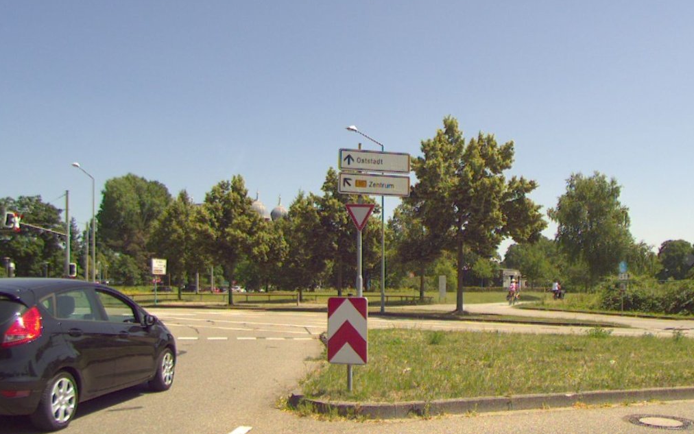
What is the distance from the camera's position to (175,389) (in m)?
8.61

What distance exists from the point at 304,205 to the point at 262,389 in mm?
33962

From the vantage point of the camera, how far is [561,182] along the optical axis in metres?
60.2

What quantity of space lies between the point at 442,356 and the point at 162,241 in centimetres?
5608

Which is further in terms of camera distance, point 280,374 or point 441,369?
point 280,374

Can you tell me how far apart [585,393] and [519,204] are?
28.3 metres

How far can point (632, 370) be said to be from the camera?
29.8ft

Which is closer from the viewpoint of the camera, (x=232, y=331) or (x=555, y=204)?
(x=232, y=331)

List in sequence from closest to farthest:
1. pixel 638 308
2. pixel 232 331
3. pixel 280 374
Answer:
1. pixel 280 374
2. pixel 232 331
3. pixel 638 308

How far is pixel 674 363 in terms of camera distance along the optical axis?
10.00 metres

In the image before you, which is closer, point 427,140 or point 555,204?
point 427,140

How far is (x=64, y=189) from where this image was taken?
5365 cm

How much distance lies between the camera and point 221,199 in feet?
168

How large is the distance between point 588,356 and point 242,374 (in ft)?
18.0

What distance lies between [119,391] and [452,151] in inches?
1212

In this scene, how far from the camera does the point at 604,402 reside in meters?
7.82

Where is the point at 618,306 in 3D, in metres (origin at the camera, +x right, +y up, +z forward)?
(16.01, -5.01, 39.02)

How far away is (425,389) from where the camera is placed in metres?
7.66

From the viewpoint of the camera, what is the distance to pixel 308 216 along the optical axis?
41963 mm

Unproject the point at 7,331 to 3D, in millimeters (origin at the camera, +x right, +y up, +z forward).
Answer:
(-2920, -952, 5829)

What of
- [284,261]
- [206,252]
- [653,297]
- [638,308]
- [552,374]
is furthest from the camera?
[206,252]

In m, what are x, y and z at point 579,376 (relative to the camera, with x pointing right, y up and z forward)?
(3.07, -2.02, 8.68)

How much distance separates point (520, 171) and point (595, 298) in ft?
37.8
